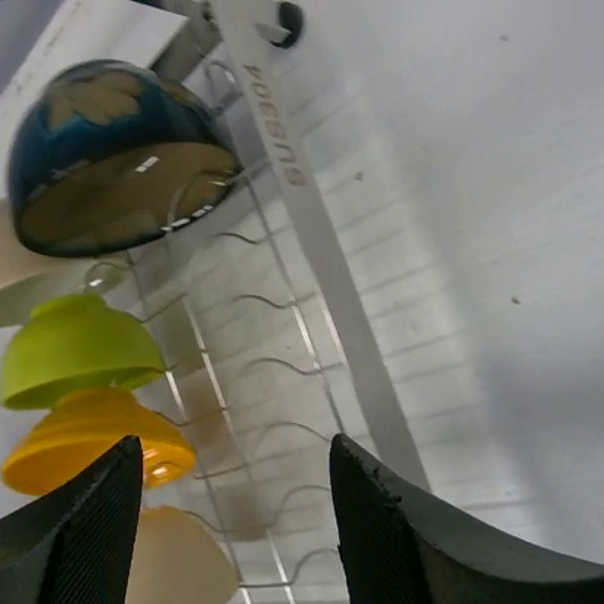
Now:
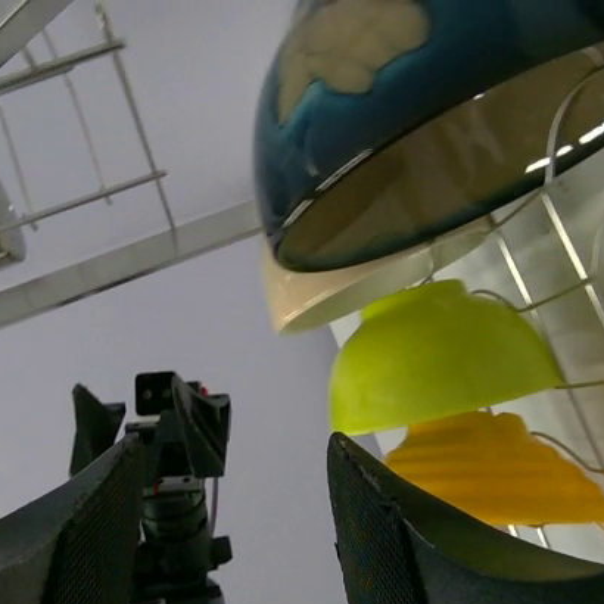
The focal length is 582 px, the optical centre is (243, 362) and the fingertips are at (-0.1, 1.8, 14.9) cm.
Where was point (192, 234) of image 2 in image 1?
out of view
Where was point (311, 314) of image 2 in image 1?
out of view
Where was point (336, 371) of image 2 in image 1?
[8, 353]
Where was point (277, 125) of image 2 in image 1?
[45, 130]
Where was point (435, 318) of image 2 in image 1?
[90, 318]
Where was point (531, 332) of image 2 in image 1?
[148, 336]
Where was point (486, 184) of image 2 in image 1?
[138, 227]
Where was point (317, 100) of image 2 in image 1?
[76, 124]
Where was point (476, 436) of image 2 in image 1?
[109, 405]
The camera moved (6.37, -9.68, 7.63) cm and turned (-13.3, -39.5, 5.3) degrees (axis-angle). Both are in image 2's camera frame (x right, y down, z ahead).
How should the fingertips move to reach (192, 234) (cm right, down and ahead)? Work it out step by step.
Same point in image 1: out of view, so can't triangulate
Depth by eye ≈ 35.5 cm
Right of the camera = (x - centre x) * depth / focal length = (192 - 243) * 35.5 / 582 = -3.1 cm
Down from the camera = (y - centre y) * depth / focal length = (234 - 362) * 35.5 / 582 = -7.8 cm
Offset = (right, down, depth) - fingertips = (-3.1, -7.8, 35.5) - (-0.1, 1.8, 14.9) = (-3.0, -9.6, 20.6) cm
Between the fingers? no
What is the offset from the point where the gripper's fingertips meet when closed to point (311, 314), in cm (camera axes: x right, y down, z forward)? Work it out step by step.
Same point in image 1: out of view, so can't triangulate
Depth by eye ≈ 27.2 cm
Right of the camera = (x - centre x) * depth / focal length = (311 - 243) * 27.2 / 582 = 3.2 cm
Down from the camera = (y - centre y) * depth / focal length = (314 - 362) * 27.2 / 582 = -2.2 cm
Offset = (right, down, depth) - fingertips = (3.2, -2.2, 27.2) - (-0.1, 1.8, 14.9) = (3.3, -4.0, 12.3) cm
Between the fingers? no
